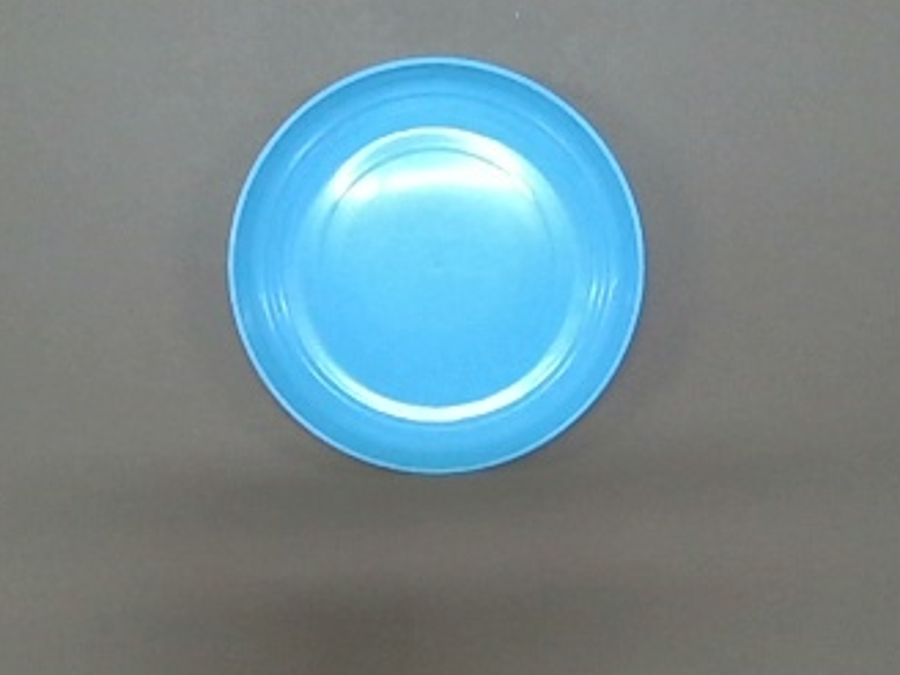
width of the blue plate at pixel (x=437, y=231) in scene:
19.8 cm
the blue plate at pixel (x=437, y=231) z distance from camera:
52.0 cm
